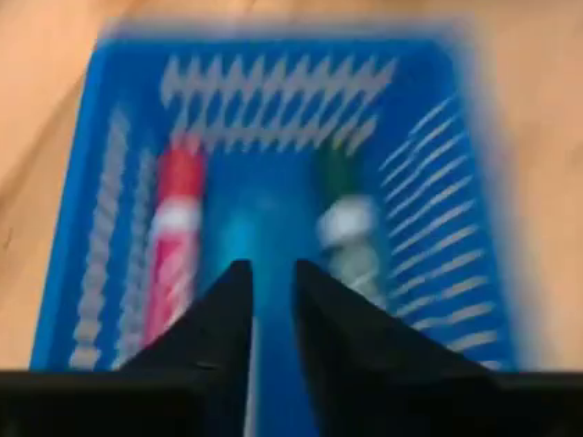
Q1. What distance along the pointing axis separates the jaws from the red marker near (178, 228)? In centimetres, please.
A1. 4.9

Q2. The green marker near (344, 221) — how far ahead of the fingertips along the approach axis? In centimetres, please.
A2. 4.9

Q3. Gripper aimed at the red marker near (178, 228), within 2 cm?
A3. no

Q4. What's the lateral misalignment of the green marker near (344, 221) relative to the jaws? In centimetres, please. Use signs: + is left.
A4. -2.8

